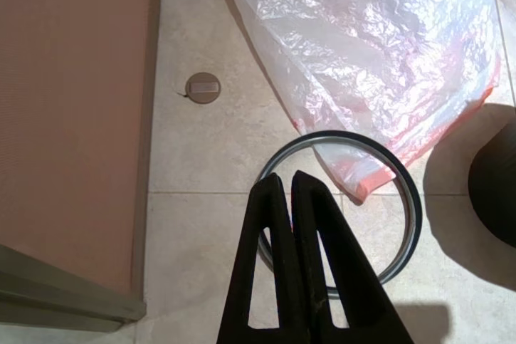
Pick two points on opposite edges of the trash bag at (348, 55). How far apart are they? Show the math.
Actual span ≈ 41.1 cm
Edge pixels: (258, 55), (499, 55)
Span in pixels = 499 - 258 = 241 px
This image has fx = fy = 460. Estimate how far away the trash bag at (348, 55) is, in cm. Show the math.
Depth = focal length · actual span / span in pixels = 460 · 41.1 / 241 = 78.4 cm
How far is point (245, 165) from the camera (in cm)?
74.4
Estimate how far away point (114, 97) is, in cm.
53.1
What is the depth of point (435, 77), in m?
0.774
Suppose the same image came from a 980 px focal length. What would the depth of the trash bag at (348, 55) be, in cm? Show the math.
Depth = focal length · actual span / span in pixels = 980 · 41.1 / 241 = 167.1 cm
